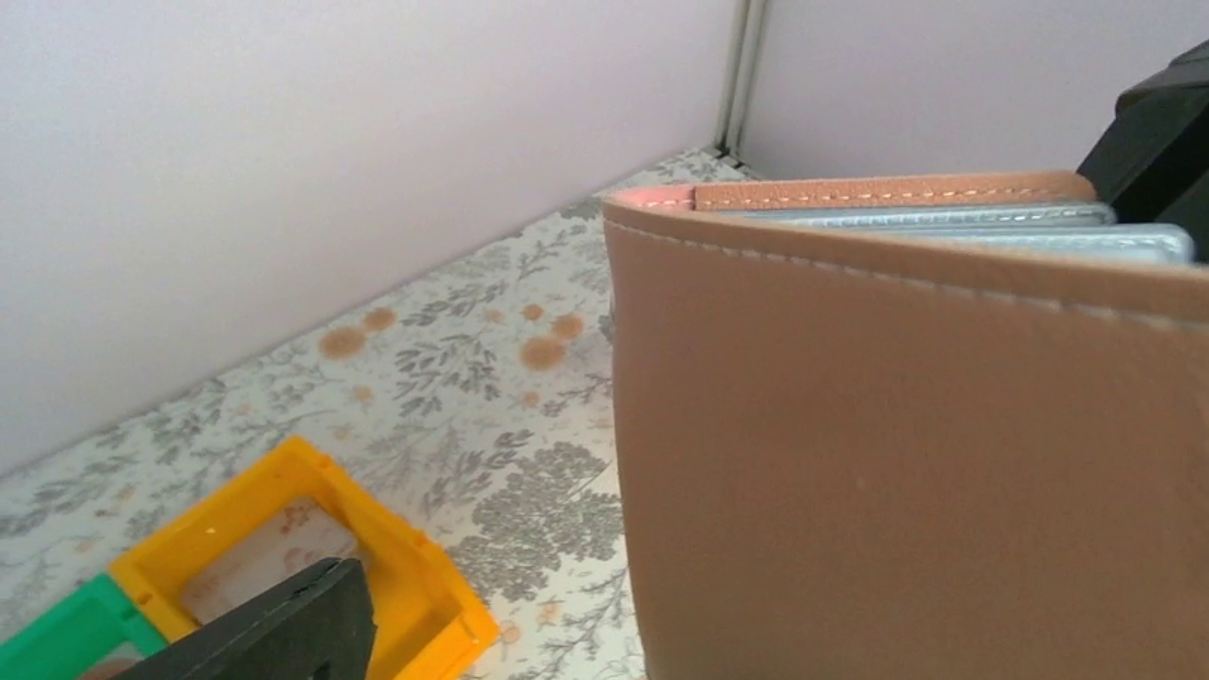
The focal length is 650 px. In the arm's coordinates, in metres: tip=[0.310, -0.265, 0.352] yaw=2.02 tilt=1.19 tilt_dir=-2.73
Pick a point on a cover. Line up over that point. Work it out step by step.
Cover: pixel (933, 481)
Going straight down, the gripper lands at: (648, 616)
Gap right in the image: about 0.024 m
Gap up in the image: about -0.007 m (measured in the arm's xy plane; from this camera angle, the point appears above the landing spot)
Image right, in the arm's axes = (cos(yaw), sin(yaw)) = (cos(2.02), sin(2.02)) = (-0.434, 0.901)
Image up, in the arm's axes = (-sin(yaw), cos(yaw)) = (-0.901, -0.434)
Move = gap right * image right + gap up * image up = 0.024 * (-0.434, 0.901) + (-0.007) * (-0.901, -0.434) = (-0.004, 0.025) m
Goal = tip + move = (0.310, -0.265) + (-0.004, 0.025) = (0.306, -0.240) m
Length of the move = sqrt((-0.004)^2 + 0.025^2) = 0.025 m
Lined up already (within 0.02 m)? 0.025 >= 0.02, so no
